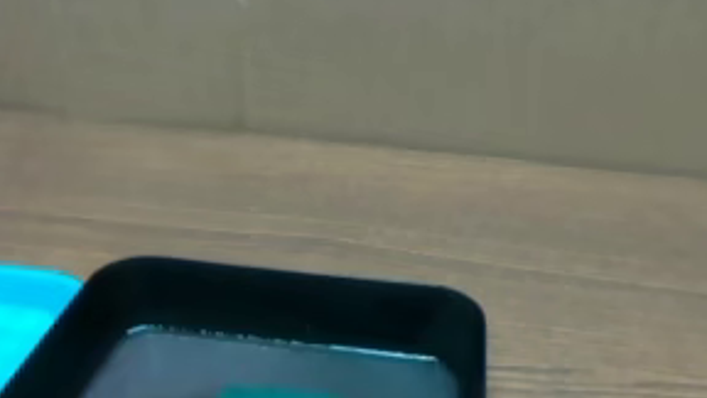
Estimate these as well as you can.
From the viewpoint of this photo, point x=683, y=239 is 20 inches away.
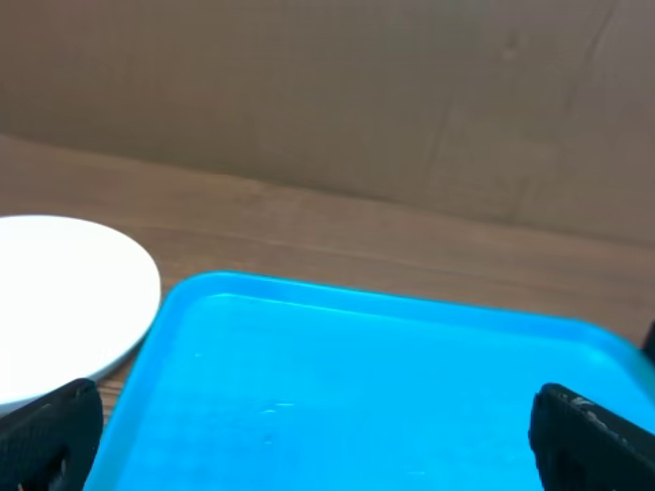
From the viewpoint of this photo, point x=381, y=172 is 24 inches away.
